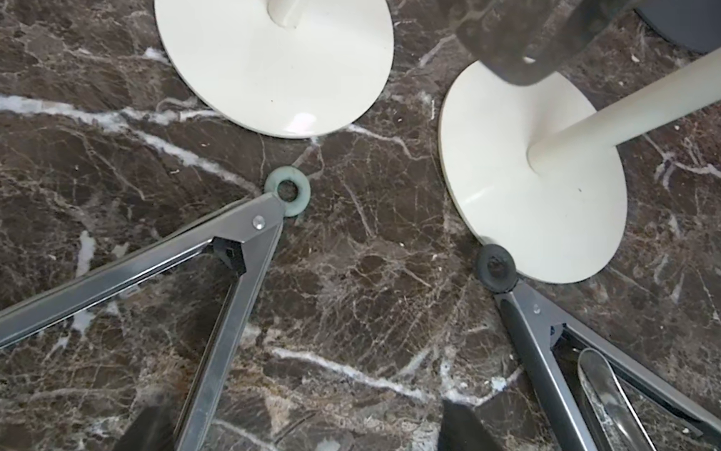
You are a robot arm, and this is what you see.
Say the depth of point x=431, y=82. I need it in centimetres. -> 29.6cm
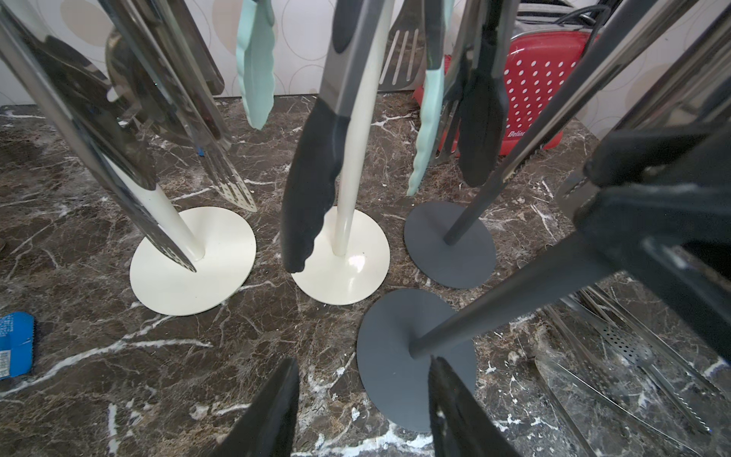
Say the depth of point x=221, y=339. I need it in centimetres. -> 27.9cm
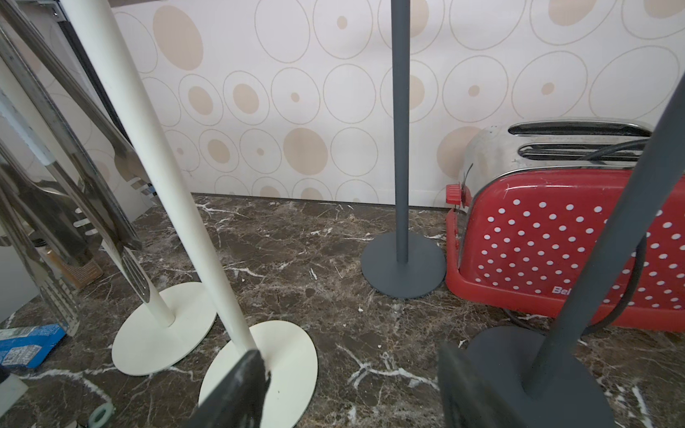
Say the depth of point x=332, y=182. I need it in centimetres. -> 64.2cm
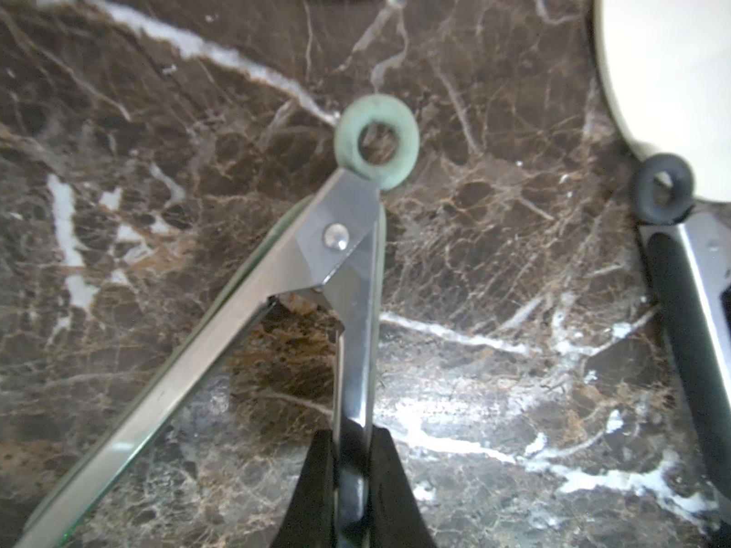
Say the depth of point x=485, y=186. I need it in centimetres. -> 11.7cm
